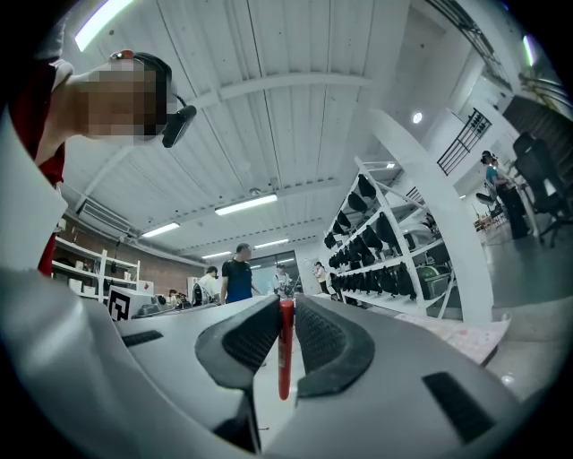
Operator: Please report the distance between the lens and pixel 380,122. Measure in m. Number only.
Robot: 1.17
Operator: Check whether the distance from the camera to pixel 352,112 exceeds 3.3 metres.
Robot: No.
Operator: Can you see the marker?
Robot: Yes.
